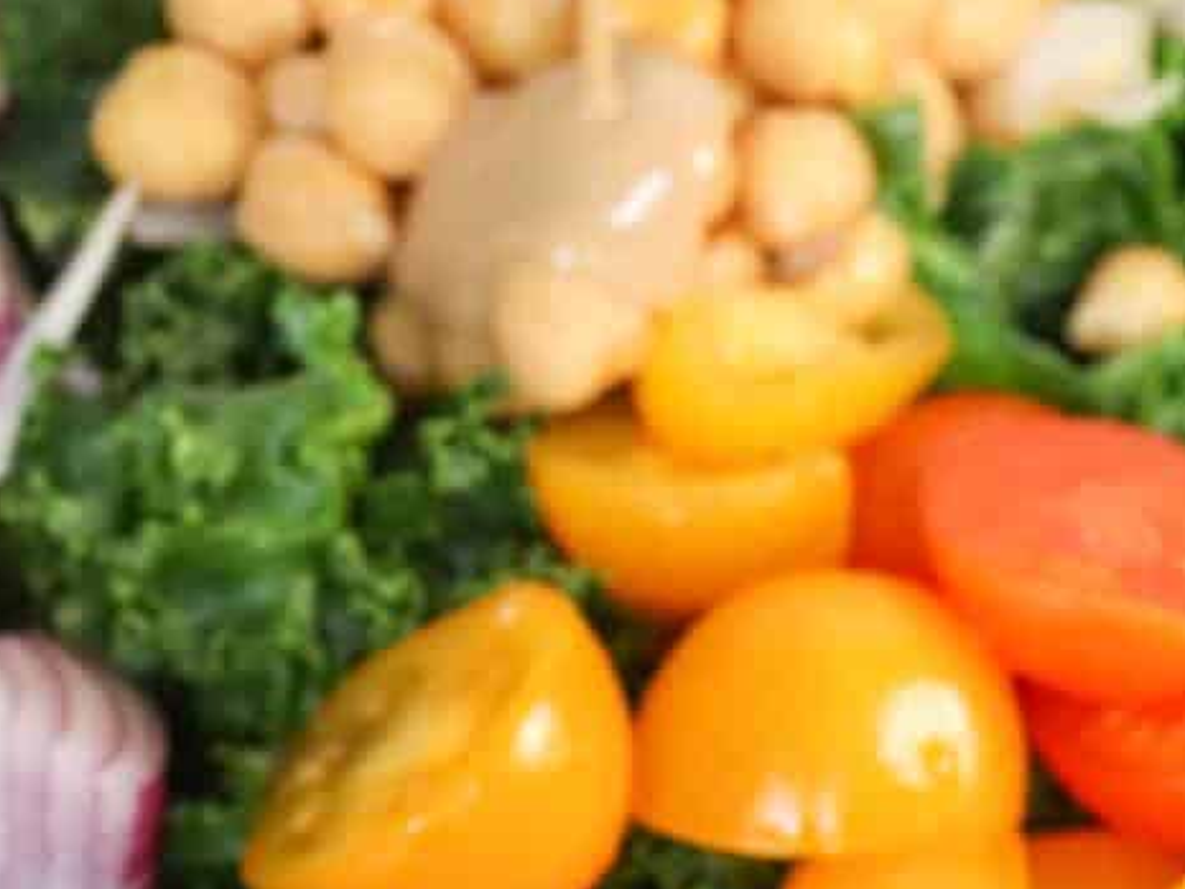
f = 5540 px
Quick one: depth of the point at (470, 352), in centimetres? 45.7 centimetres
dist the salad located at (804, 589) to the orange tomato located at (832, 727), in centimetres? 1.6 centimetres
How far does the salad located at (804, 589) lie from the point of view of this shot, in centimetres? 43.3 centimetres
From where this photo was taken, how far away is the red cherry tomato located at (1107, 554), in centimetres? 42.9 centimetres
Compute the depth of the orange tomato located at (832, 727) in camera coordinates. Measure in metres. 0.419 metres
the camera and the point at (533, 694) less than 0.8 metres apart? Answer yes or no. yes
